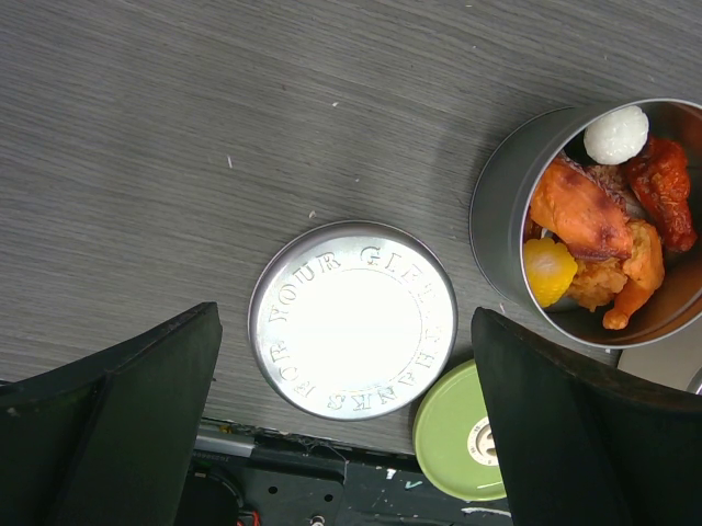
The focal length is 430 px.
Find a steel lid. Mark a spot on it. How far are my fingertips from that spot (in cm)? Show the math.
Where the fingertips would meet: at (344, 313), depth ≈ 14.9 cm
Steel lid: at (352, 311), depth ≈ 26.4 cm
Ahead = object depth - fingertip depth = 26.4 - 14.9 = 11.5 cm
Right of the fingertips ≈ 0.3 cm
Down from the fingertips ≈ 1.2 cm
Total distance = √(ahead² + right² + down²) = √(11.5² + 0.3² + 1.2²) = 11.6 cm
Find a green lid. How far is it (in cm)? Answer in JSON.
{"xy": [454, 446], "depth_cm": 30.2}
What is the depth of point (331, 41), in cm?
23.7
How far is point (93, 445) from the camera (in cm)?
7.5
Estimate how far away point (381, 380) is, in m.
0.279
